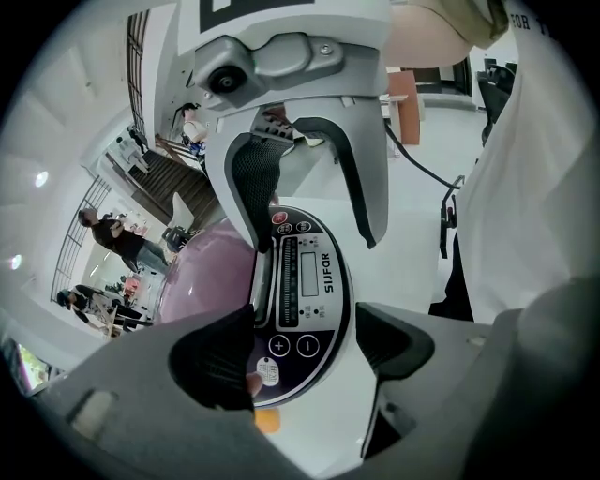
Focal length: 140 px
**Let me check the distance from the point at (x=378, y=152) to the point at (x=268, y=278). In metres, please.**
About 0.127 m.

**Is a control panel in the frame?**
Yes

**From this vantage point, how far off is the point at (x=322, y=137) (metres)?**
About 0.087 m.

